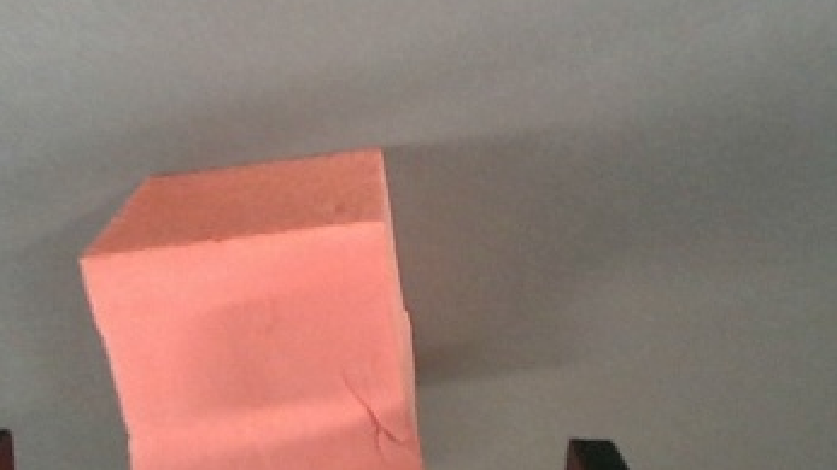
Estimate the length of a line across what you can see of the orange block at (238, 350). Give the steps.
Real size ~ 5.8 cm
Endpoints: (112, 367), (408, 329)
Size in the image = sqrt((408 - 112)**2 + (367 - 329)**2) = 298 px
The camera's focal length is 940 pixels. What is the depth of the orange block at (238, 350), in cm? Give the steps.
Depth = focal length * real size / size in the image = 940 * 5.8 / 298 = 18.3 cm
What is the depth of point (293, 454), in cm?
18.2
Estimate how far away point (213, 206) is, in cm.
19.9
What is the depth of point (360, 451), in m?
0.182
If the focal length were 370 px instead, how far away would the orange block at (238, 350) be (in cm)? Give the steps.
Depth = focal length * real size / size in the image = 370 * 5.8 / 298 = 7.2 cm
